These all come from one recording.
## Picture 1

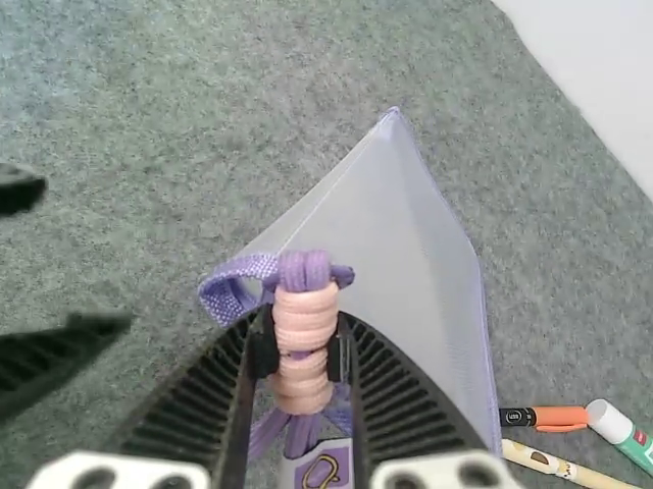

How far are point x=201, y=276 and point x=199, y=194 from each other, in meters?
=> 0.055 m
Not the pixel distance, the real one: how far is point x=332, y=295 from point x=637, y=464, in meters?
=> 0.308 m
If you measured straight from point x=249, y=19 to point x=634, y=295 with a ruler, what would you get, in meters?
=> 0.366 m
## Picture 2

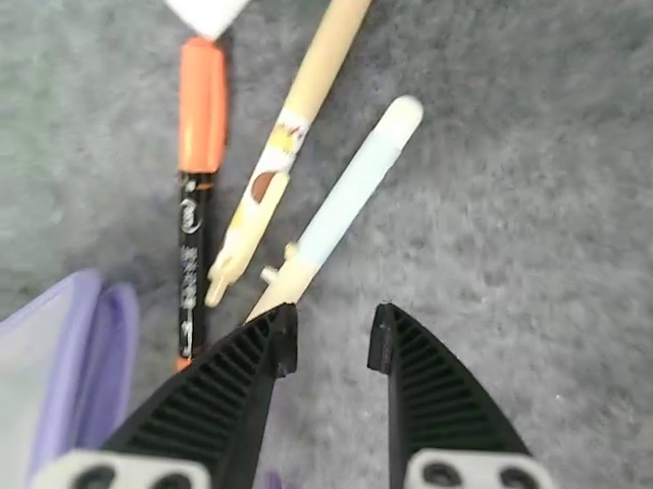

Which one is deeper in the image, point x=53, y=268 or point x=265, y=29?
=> point x=53, y=268
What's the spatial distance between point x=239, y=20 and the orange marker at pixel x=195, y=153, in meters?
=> 0.046 m
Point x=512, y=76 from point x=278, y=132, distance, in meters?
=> 0.078 m
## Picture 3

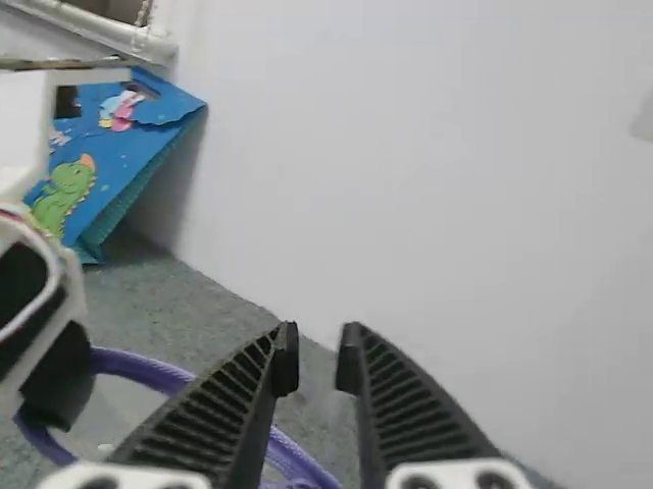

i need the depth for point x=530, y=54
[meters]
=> 0.421 m
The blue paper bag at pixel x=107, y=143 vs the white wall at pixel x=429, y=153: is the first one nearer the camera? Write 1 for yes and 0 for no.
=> 0
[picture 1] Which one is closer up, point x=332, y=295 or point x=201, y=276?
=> point x=332, y=295
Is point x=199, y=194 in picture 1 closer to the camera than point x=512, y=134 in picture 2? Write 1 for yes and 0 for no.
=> 0
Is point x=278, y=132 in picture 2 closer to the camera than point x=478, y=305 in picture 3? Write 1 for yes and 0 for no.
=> 1
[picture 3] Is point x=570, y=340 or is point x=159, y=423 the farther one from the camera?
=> point x=570, y=340
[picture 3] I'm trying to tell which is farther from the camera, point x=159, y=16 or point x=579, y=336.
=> point x=159, y=16
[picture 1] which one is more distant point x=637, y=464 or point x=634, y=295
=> point x=634, y=295
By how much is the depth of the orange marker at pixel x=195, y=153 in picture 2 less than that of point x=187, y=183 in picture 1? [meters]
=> 0.143 m
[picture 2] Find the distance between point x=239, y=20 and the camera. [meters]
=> 0.151 m
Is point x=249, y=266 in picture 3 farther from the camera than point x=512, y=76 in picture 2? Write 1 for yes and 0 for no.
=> 1
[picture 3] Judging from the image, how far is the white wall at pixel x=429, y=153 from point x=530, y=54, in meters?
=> 0.125 m
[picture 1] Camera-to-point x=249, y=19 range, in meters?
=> 0.357 m
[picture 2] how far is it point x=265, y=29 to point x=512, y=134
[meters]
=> 0.088 m
